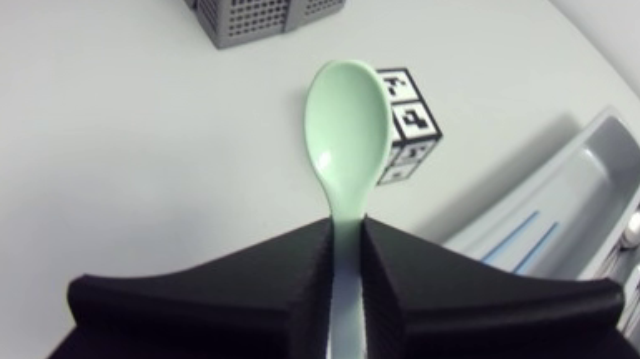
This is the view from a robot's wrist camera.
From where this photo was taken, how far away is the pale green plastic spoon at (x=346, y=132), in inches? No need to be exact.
The pale green plastic spoon at (x=346, y=132) sits 4 in from the camera.
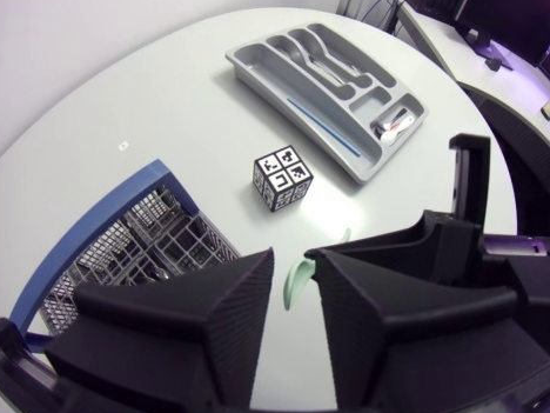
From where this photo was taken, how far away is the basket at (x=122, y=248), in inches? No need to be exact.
The basket at (x=122, y=248) sits 9 in from the camera.
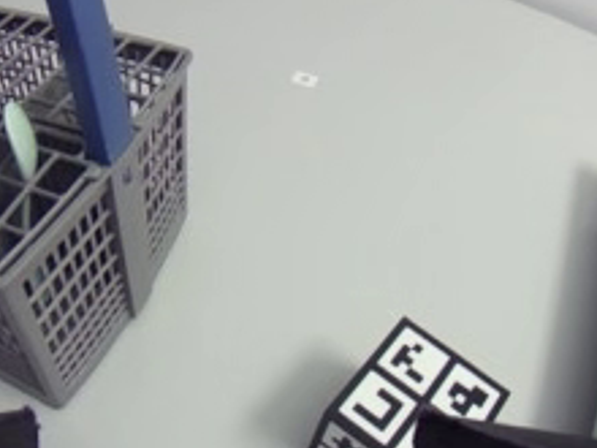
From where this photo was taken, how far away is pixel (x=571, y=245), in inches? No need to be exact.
Pixel (x=571, y=245) sits 15 in from the camera.
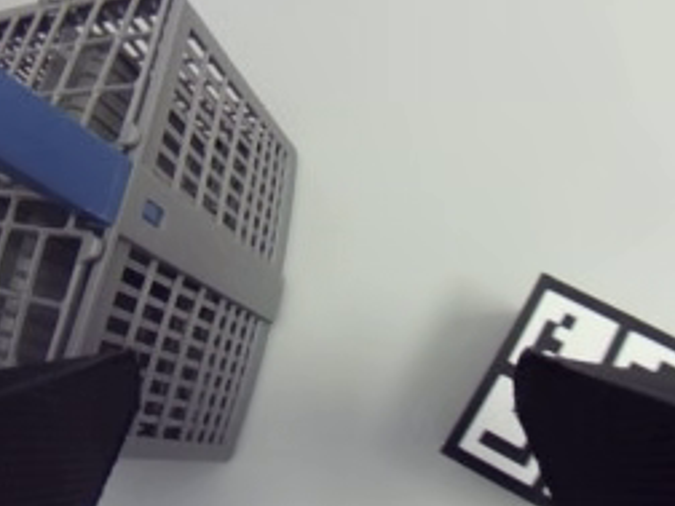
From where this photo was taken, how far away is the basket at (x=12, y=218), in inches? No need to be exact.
The basket at (x=12, y=218) sits 6 in from the camera.
